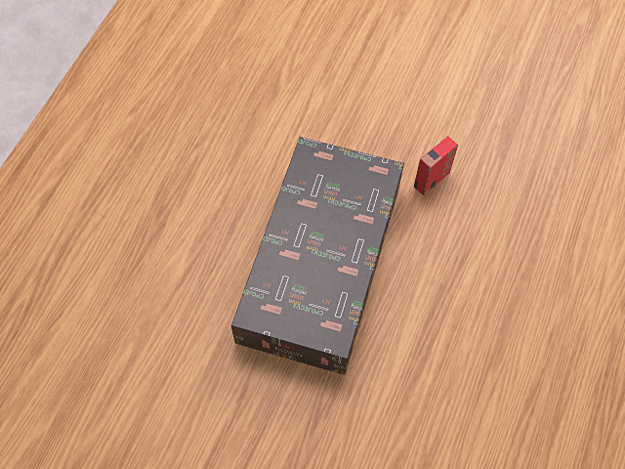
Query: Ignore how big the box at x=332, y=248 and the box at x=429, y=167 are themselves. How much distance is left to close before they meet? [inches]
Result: 0.7 inches
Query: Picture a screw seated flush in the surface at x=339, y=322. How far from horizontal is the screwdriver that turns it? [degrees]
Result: 90 degrees
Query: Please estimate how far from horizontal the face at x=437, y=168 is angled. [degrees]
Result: 89 degrees
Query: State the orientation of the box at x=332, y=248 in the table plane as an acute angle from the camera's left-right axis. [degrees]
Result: 73 degrees
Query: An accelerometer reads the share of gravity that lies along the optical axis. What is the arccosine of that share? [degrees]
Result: 26 degrees
